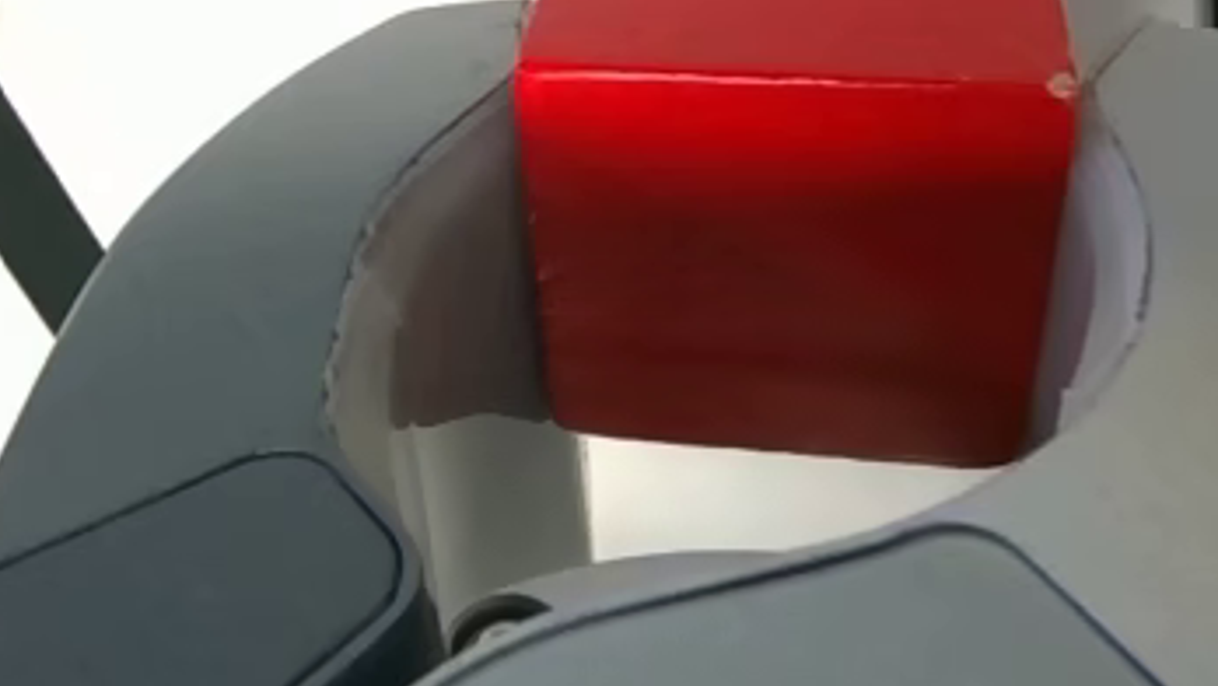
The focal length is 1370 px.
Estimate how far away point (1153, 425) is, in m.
0.07
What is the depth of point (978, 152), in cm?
9.4
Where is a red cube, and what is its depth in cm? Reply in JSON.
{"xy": [799, 85], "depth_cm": 9.4}
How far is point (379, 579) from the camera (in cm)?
6.8
